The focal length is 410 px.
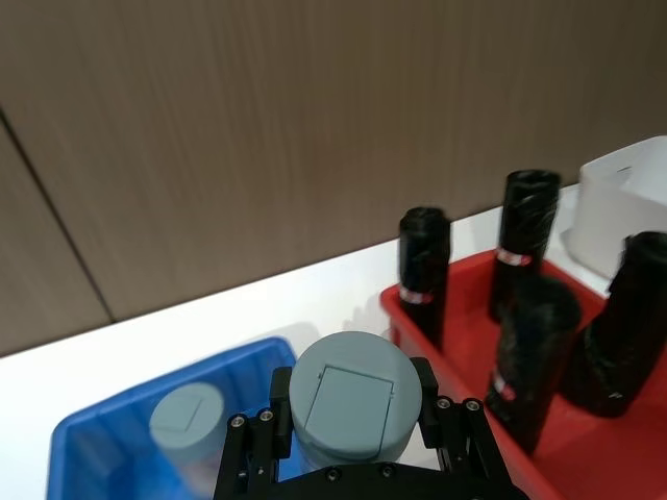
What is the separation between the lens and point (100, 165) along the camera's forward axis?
39.0 cm

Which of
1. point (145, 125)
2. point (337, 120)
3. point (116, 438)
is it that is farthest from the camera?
point (337, 120)

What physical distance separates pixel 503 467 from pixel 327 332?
31.6 centimetres

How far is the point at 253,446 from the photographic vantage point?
0.493 feet

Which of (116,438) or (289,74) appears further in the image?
(289,74)

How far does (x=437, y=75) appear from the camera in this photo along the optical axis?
485 millimetres

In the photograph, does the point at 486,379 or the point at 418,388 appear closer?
the point at 418,388

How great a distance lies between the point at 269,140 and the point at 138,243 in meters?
0.181

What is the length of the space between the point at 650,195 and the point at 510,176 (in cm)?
35.0

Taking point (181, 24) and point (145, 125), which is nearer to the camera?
point (181, 24)

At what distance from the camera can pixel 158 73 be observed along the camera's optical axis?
1.220 feet

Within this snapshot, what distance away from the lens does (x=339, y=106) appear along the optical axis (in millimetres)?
457

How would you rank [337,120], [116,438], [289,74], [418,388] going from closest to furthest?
[418,388], [116,438], [289,74], [337,120]

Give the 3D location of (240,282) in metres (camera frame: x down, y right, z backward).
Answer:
(0.049, -0.121, -0.523)

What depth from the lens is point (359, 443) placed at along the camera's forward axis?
0.490 feet

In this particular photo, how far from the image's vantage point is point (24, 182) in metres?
0.371

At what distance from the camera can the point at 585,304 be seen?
375 millimetres

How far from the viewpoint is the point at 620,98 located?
628 millimetres

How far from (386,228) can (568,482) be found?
352 mm

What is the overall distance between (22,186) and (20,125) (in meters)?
0.057

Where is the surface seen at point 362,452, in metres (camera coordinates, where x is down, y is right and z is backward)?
(0.076, 0.010, -0.148)

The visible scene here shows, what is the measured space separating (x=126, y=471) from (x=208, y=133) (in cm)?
31.0

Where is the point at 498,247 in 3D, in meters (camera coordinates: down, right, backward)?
(0.003, 0.158, -0.396)
